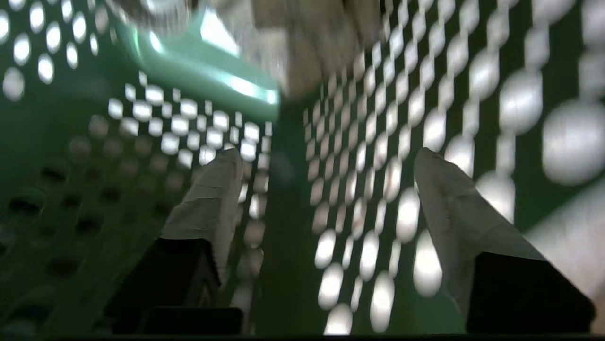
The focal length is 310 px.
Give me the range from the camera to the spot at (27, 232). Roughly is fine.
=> It's roughly 0.21 m from the lens.
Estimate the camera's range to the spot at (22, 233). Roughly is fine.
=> Looks like 0.21 m.
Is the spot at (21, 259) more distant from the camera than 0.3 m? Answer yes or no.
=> no
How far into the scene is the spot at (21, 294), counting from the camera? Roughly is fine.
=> I'd estimate 0.19 m.
